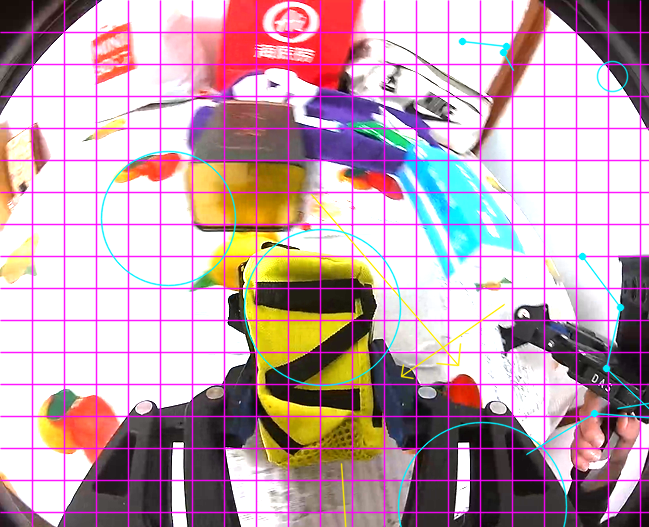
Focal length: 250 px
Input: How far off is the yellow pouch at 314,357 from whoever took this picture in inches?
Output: Roughly 3.7 in from the viewpoint.
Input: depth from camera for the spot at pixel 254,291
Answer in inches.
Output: Roughly 3.9 in from the viewpoint.
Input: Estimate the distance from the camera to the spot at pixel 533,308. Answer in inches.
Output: Close to 6.2 in.
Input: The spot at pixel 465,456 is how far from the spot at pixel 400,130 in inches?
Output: Estimated: 17.0 in.
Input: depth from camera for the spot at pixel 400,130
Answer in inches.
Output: 13.3 in from the camera.
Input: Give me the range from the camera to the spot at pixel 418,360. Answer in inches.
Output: Roughly 6.2 in.
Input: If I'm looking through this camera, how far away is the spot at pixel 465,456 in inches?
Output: 4.8 in or so.
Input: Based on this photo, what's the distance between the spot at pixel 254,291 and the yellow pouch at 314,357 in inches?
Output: They're about 1.4 in apart.
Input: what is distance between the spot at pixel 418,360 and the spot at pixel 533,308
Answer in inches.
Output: About 4.8 in.
